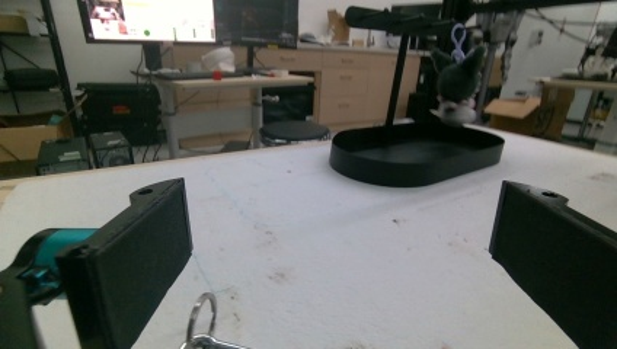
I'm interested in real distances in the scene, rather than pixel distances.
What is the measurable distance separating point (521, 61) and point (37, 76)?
453.6 cm

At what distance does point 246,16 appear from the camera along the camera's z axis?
181.6 centimetres

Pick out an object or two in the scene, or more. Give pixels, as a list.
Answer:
- key ring (200, 323)

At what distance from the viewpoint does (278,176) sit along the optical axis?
0.378 metres

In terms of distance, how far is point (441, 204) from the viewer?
0.325 metres

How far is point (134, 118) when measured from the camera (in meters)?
2.348

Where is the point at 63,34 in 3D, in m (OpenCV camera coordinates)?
(-1.859, -1.062, 2.372)

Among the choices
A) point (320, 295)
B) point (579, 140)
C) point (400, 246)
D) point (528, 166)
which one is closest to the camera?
point (320, 295)

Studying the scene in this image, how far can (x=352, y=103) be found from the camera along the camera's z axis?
318.1cm

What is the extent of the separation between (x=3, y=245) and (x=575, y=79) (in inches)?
94.39

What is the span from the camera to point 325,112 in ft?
10.076

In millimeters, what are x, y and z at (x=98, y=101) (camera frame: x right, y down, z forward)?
(-1486, -517, 2210)

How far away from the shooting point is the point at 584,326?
0.065 metres

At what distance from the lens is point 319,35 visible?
3.035 m

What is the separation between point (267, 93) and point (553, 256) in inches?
104.96

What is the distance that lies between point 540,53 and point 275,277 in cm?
431.5

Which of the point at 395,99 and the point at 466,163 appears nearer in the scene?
the point at 466,163

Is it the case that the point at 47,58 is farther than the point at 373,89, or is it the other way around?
the point at 373,89
